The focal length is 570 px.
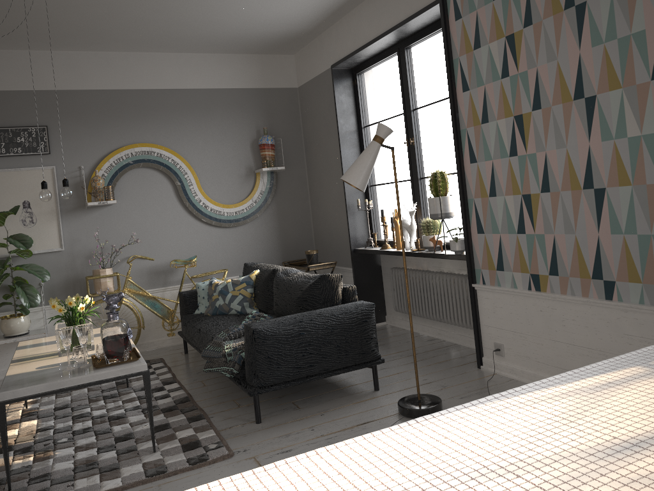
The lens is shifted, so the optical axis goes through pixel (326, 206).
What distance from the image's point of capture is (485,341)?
394 centimetres

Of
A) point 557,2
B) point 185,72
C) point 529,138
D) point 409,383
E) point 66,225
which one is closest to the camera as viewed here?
point 557,2

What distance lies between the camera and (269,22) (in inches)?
207

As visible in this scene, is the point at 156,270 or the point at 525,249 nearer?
the point at 525,249

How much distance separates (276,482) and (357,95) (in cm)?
491

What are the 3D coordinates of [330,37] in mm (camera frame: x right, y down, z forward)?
(35, -1682, 5616)

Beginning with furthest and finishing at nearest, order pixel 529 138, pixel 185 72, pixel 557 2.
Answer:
1. pixel 185 72
2. pixel 529 138
3. pixel 557 2

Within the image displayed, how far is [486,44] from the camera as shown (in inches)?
144

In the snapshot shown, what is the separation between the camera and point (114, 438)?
11.0ft

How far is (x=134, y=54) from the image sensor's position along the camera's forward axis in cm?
573

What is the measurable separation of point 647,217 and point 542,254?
73 cm

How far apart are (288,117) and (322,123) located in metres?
0.60

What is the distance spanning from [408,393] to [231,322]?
61.3 inches

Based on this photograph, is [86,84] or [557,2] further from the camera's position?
[86,84]

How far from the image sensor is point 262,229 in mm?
6228

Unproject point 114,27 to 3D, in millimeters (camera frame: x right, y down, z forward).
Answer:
(-1860, -1572, 4949)

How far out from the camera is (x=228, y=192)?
6083 millimetres

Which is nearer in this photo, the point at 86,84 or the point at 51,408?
the point at 51,408

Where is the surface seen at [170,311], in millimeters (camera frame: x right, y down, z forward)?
(-1523, 1015, 5513)

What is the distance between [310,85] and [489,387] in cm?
377

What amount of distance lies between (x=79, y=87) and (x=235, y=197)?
6.13ft

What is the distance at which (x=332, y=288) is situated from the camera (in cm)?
384

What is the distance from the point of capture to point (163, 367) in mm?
4823
